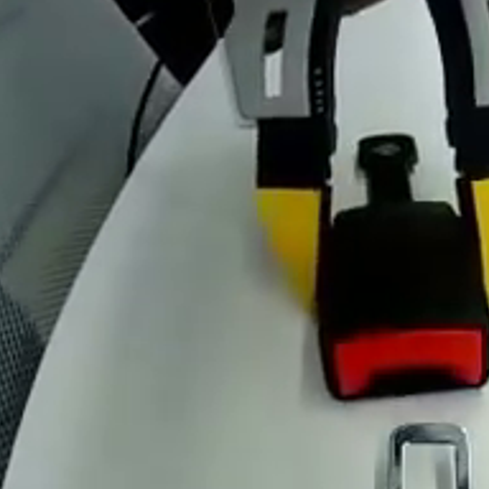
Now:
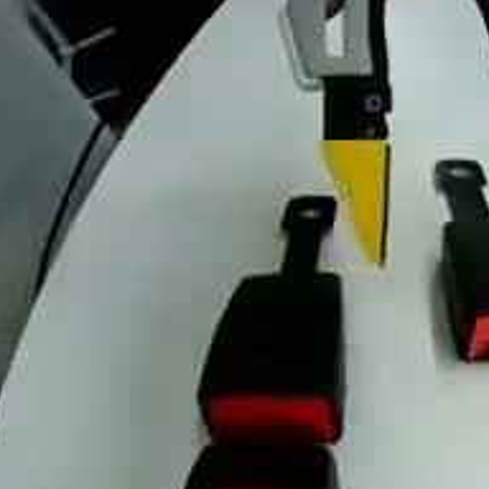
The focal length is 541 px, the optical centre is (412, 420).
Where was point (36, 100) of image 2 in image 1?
[93, 46]
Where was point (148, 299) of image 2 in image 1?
[227, 237]
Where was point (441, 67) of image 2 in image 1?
out of view
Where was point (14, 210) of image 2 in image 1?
[67, 156]
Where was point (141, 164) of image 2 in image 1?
[208, 112]
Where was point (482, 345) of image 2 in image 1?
out of view
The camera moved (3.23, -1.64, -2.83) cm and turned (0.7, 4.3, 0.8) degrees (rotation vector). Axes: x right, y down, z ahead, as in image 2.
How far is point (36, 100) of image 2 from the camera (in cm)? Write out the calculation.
Match in image 1: (93, 46)
Lens distortion: too large to triangulate
Depth by eye ≈ 25.9 cm
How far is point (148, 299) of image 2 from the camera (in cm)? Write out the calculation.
Match in image 1: (227, 237)
Lens distortion: too large to triangulate
Depth by eye ≈ 24.1 cm
